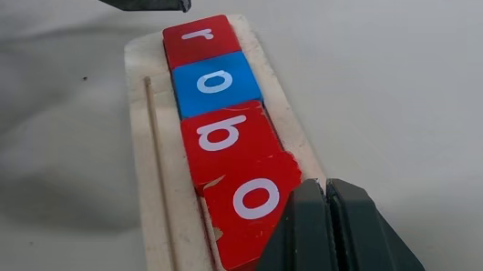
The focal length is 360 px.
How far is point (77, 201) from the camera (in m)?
0.127
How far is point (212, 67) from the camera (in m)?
0.154
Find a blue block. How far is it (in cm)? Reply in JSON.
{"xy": [220, 82], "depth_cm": 14.7}
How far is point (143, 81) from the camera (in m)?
0.159
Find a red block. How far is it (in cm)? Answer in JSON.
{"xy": [205, 38], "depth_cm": 16.9}
